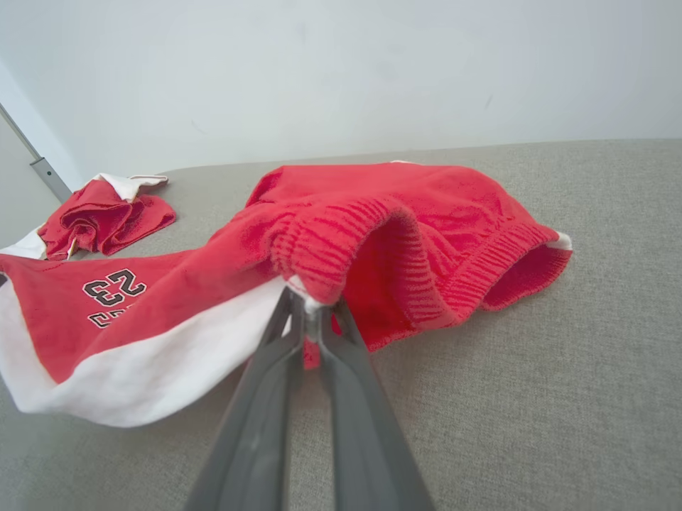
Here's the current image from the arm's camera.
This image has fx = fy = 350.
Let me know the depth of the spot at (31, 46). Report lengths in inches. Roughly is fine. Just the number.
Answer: 29
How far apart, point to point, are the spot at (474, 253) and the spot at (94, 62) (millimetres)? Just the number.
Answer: 885
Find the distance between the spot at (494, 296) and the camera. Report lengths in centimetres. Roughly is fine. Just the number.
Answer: 19
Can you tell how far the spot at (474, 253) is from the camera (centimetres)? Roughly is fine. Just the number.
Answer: 17
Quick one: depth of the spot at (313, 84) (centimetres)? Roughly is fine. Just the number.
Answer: 54
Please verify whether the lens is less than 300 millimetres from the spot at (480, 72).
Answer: no
